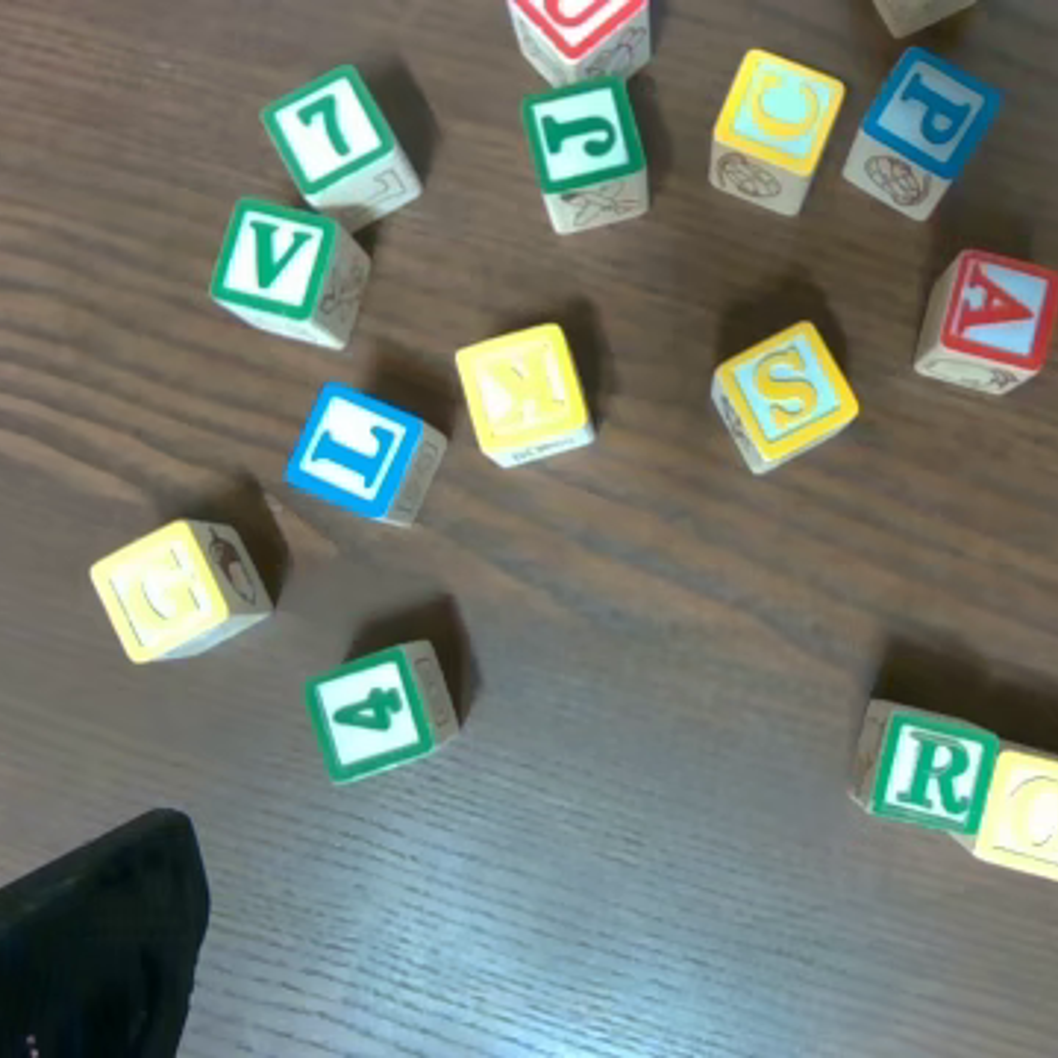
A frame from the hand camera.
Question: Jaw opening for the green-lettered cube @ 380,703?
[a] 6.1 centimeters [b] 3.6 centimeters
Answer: b

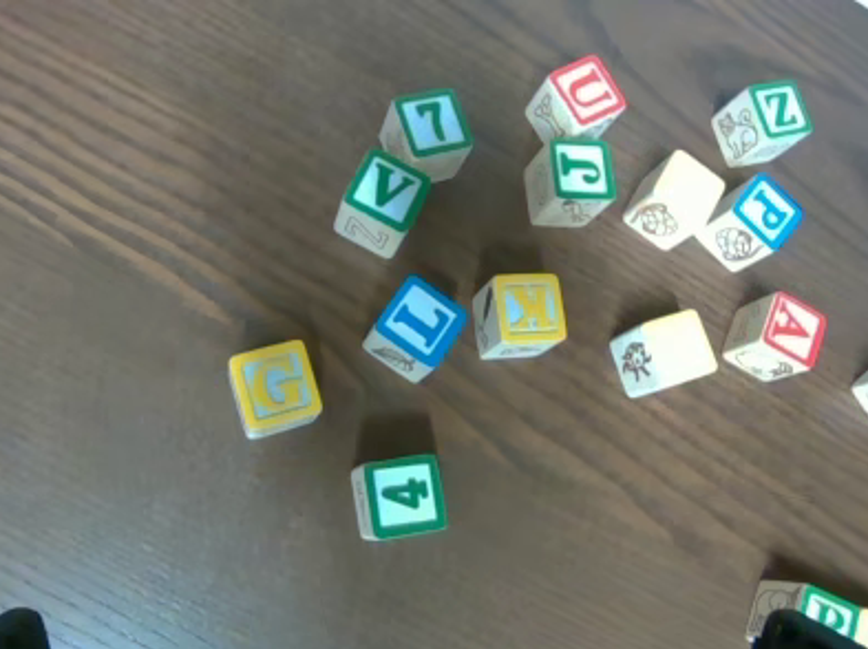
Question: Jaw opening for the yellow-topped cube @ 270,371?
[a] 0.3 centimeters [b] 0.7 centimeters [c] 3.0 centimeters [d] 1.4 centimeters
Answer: c

